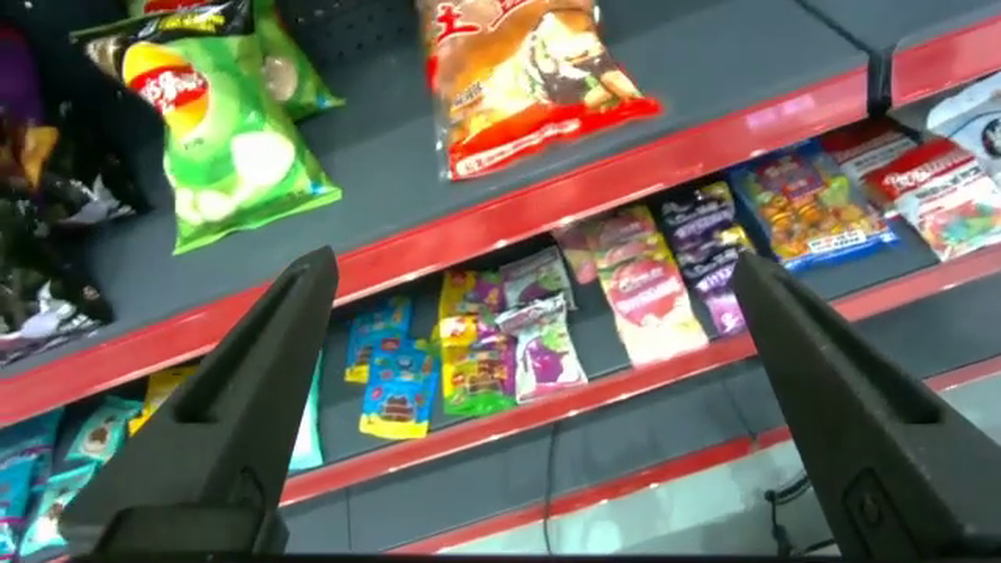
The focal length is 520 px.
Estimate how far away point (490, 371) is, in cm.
78.5
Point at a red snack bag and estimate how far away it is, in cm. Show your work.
Location: (534, 86)
Opposite edges: (434, 91), (611, 58)
Size in pixels = sqrt((611 - 434)^2 + (91 - 58)^2) = 180 px
True size ≈ 14.7 cm
Distance from the camera = focal length * true size / size in pixels = 520 * 14.7 / 180 = 42.5 cm
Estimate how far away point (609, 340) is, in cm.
78.2
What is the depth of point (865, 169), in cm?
79.6
